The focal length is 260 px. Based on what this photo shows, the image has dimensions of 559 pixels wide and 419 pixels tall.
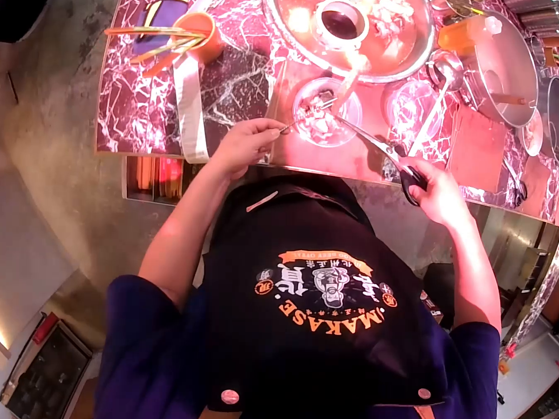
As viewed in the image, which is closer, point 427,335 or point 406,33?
point 427,335

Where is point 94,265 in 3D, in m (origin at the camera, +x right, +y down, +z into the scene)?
(-1.229, 0.370, 1.335)

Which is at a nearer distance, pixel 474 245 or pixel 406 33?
pixel 474 245

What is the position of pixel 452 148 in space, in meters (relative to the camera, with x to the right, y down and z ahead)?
(0.478, -0.169, 0.574)

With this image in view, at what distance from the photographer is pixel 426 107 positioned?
53.5 centimetres

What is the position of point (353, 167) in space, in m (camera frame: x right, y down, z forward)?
(0.172, -0.098, 0.569)

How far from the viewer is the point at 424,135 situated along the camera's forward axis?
55.0 centimetres

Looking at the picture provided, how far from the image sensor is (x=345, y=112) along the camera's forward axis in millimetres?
501

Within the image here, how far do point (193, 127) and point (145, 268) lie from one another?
1.025 feet

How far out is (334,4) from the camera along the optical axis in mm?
473

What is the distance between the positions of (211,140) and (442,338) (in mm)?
545

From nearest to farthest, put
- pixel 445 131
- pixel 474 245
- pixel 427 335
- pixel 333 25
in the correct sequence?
pixel 427 335, pixel 474 245, pixel 333 25, pixel 445 131

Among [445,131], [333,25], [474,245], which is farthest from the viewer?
[445,131]

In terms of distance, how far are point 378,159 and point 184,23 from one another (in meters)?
0.51

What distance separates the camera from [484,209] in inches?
60.88

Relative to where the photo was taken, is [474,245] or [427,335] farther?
[474,245]

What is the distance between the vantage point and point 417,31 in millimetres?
505

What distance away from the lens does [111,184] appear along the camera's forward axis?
1261 millimetres

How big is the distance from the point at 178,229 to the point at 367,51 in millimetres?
629

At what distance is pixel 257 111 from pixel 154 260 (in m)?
0.36

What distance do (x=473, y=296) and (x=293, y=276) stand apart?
12.43 inches

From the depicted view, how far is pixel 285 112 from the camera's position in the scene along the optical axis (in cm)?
52.1

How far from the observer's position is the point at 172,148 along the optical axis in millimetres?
530
